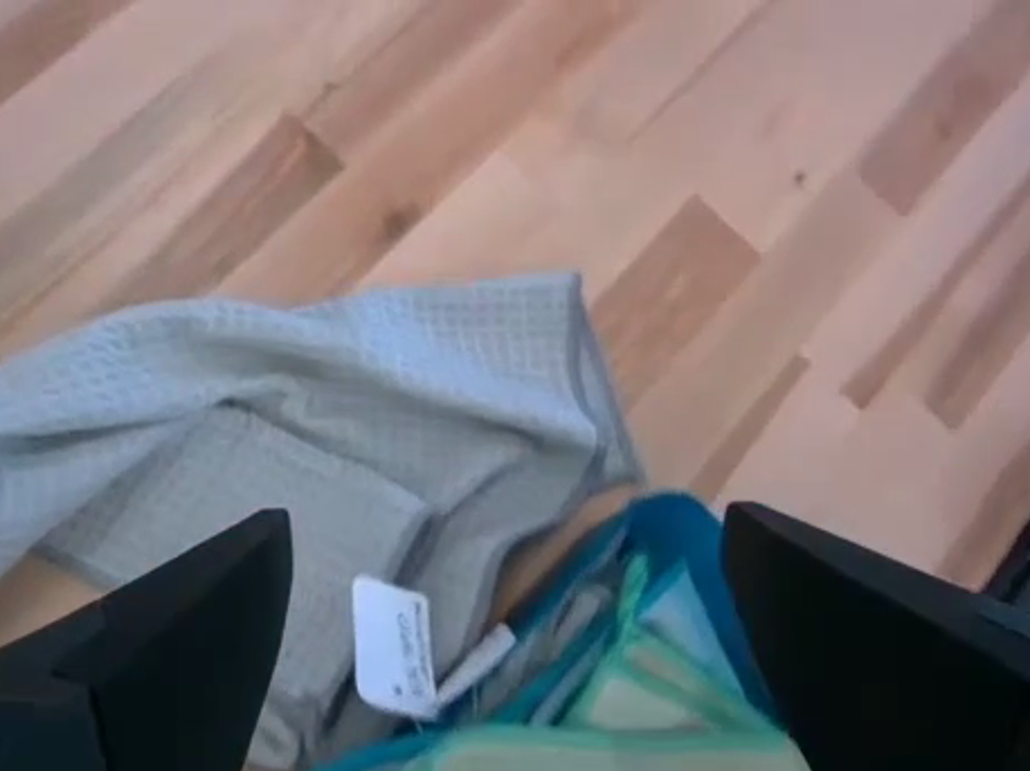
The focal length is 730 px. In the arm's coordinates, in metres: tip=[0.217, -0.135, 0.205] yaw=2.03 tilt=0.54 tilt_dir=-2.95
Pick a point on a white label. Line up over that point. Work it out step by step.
White label: pixel (392, 608)
Where the gripper would land: (391, 537)
Gap right in the picture ≈ 0.000 m
Gap up in the picture ≈ -0.025 m
Picture right, in the arm's axes = (cos(yaw), sin(yaw)) = (cos(2.03), sin(2.03)) = (-0.443, 0.896)
Picture up, in the arm's axes = (-sin(yaw), cos(yaw)) = (-0.896, -0.443)
Move = gap right × picture right + gap up × picture up = 0.000 × (-0.443, 0.896) + (-0.025) × (-0.896, -0.443) = (0.022, 0.011) m
New position = tip + move = (0.217, -0.135) + (0.022, 0.011) = (0.239, -0.124) m
Length of the move = √(0.022² + 0.011²) = 0.025 m
Lined up to begin with (within 0.02 m)? 0.025 ≥ 0.02, so no
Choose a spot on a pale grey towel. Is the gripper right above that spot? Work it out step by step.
Pale grey towel: pixel (396, 412)
Where the gripper would land: (391, 537)
Gap right in the picture ≈ 0.004 m
Gap up in the picture ≈ 0.053 m
Picture right, in the arm's axes = (cos(yaw), sin(yaw)) = (cos(2.03), sin(2.03)) = (-0.443, 0.896)
Picture up, in the arm's axes = (-sin(yaw), cos(yaw)) = (-0.896, -0.443)
Move = gap right × picture right + gap up × picture up = 0.004 × (-0.443, 0.896) + 0.053 × (-0.896, -0.443) = (-0.049, -0.020) m
New position = tip + move = (0.217, -0.135) + (-0.049, -0.020) = (0.168, -0.155) m
Length of the move = √((-0.049)² + (-0.020)²) = 0.053 m
Lined up (within 0.02 m)? 0.053 ≥ 0.02, so no
